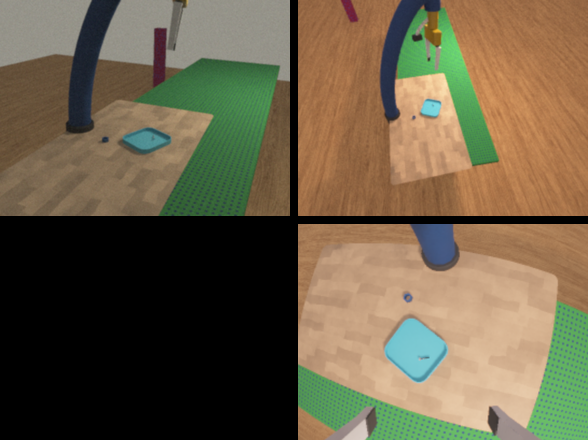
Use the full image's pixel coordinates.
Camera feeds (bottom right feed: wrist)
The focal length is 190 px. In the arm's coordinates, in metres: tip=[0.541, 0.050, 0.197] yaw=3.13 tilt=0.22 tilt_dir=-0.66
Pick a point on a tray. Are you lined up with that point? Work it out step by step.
Tray: at (413, 348)
Where the gripper would land: (452, 375)
Error right in the picture ≈ -0.085 m
Error up in the picture ≈ 0.060 m
Picture right, in the arm's axes = (cos(yaw), sin(yaw)) = (cos(3.13), sin(3.13)) = (-1.000, 0.012)
Picture up, in the arm's axes = (-sin(yaw), cos(yaw)) = (-0.012, -1.000)
Move = error right × picture right + error up × picture up = -0.085 × (-1.000, 0.012) + 0.060 × (-0.012, -1.000) = (0.084, -0.061) m
Target = tip + move = (0.541, 0.050) + (0.084, -0.061) = (0.625, -0.011) m
Distance to move = √(0.084² + (-0.061)²) = 0.104 m
Lined up (within 0.02 m)? 0.104 ≥ 0.02, so no
